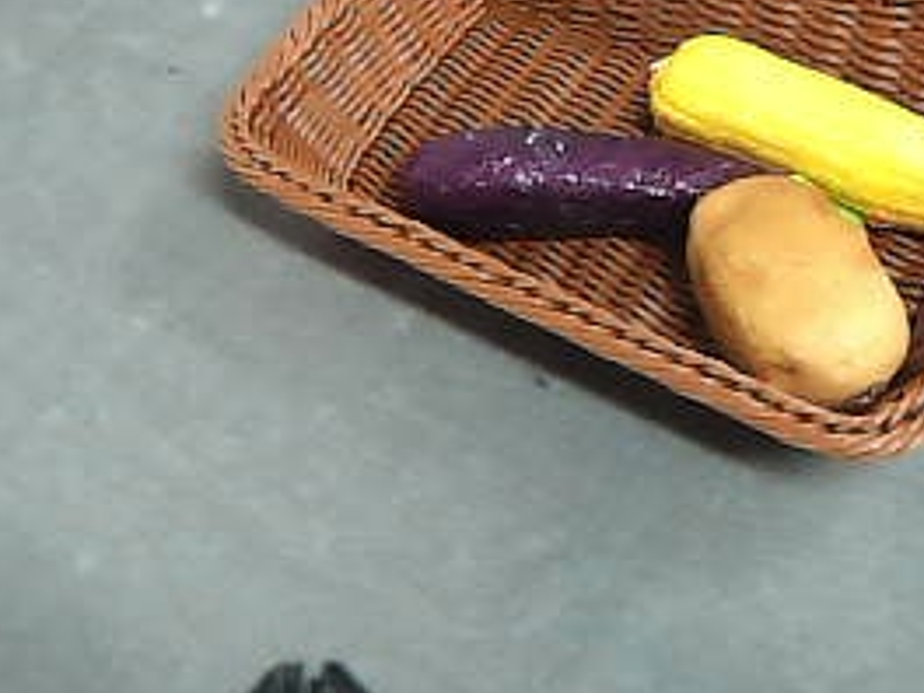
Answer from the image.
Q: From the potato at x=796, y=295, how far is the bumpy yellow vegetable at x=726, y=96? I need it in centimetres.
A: 11.0
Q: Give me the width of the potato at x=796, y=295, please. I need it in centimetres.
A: 6.1
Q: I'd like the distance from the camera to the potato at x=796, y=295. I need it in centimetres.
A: 53.1
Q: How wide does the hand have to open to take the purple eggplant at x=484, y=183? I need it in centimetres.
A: 3.9
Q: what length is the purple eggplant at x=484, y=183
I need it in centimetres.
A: 12.0
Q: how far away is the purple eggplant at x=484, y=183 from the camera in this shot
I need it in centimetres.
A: 59.1
